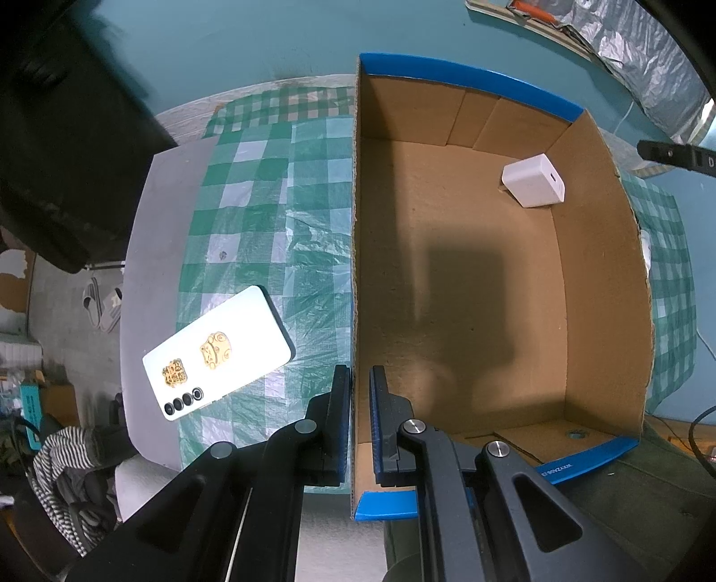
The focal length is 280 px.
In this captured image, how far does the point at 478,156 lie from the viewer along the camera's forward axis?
0.820 feet

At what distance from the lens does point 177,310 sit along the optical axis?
0.230m

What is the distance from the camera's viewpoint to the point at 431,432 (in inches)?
2.96

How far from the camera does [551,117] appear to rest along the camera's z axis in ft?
0.558

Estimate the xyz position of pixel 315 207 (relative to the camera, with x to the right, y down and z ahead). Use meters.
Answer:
(-0.038, -0.088, 0.244)

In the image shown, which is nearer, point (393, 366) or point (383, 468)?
point (383, 468)

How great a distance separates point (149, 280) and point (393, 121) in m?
0.299

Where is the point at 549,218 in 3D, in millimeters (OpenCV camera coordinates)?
(214, -92, 238)

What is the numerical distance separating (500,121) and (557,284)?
0.570ft

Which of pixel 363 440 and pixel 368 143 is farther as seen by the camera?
pixel 368 143

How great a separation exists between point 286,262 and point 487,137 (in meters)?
0.241

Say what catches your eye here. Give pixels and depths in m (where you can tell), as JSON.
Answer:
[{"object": "white table", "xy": [148, 251], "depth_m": 0.240}, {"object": "open cardboard box", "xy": [600, 278]}, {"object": "white phone", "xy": [219, 354], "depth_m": 0.220}, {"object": "black bag", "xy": [67, 148]}, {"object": "white charger block", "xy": [534, 180], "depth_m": 0.199}]

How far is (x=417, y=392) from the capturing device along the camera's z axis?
0.215 meters

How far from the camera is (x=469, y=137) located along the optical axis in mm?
232

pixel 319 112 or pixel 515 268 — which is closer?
pixel 515 268

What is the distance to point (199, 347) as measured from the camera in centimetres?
22.0

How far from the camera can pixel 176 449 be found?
208 millimetres

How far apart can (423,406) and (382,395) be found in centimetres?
13.5
